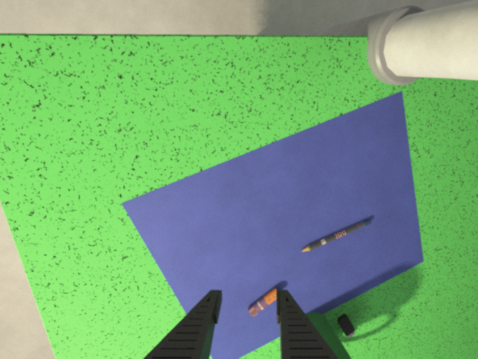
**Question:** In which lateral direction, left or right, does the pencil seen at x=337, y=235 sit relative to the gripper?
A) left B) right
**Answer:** B) right

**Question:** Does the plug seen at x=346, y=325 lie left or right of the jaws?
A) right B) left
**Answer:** A) right

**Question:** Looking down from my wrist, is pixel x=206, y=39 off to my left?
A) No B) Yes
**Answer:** B) Yes

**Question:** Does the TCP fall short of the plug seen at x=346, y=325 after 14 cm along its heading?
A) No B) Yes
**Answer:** B) Yes

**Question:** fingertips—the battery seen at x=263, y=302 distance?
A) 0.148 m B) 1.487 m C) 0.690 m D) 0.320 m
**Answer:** D) 0.320 m

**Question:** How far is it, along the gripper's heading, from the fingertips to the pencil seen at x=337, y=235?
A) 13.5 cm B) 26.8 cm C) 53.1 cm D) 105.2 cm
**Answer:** B) 26.8 cm

